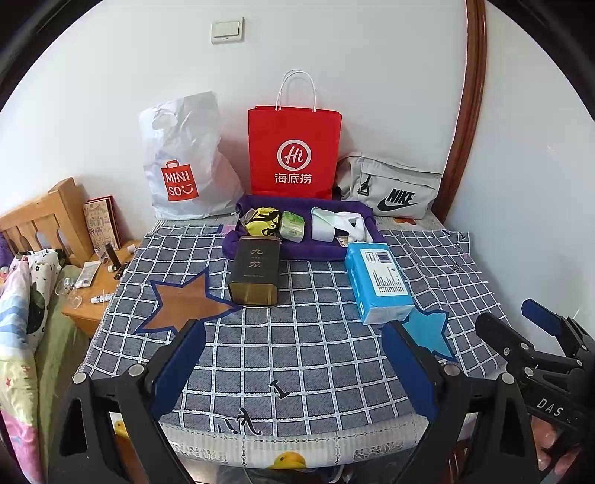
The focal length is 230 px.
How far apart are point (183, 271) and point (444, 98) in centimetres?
95.0

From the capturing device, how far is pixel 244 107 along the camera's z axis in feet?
1.742

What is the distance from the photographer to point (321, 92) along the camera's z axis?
522 millimetres

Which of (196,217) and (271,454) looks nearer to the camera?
(271,454)

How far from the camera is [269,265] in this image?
380mm

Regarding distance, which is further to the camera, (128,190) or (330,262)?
(128,190)

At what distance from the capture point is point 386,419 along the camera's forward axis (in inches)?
9.71

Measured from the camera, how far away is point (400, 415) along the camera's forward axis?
250mm

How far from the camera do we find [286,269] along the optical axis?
18.14 inches

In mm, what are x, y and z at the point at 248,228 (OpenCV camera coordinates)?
(-101, -68, 499)

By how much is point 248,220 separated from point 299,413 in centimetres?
44.2

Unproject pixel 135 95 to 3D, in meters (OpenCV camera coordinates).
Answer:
(-0.482, -0.495, 0.433)

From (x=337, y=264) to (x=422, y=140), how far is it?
0.572m

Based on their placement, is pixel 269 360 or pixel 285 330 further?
pixel 285 330

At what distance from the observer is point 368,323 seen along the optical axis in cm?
37.1

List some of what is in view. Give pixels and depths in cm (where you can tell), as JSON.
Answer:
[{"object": "wooden nightstand", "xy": [96, 285]}, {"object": "dark tin", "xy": [255, 274], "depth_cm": 36.3}, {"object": "green tissue pack", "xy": [293, 226], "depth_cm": 51.4}, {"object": "blue star", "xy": [428, 331], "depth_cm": 35.6}, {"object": "purple soft tray", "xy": [304, 249], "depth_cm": 46.3}, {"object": "white Miniso bag", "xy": [182, 168], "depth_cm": 43.8}]

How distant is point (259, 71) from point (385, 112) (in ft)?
1.299

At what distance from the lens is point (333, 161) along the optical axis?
0.554 m
